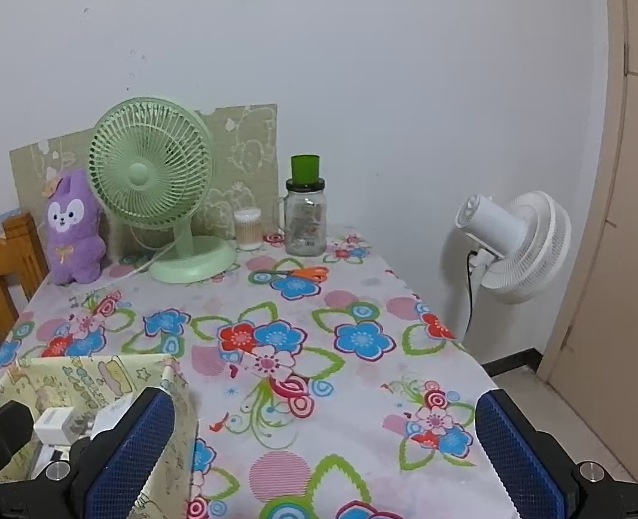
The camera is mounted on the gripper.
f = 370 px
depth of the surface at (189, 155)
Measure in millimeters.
496 mm
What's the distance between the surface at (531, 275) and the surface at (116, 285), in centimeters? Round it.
84 cm
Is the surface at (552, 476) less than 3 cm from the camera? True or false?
false
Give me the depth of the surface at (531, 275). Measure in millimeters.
700 mm
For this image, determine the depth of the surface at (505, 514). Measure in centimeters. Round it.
24 cm
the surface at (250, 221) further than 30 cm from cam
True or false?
true
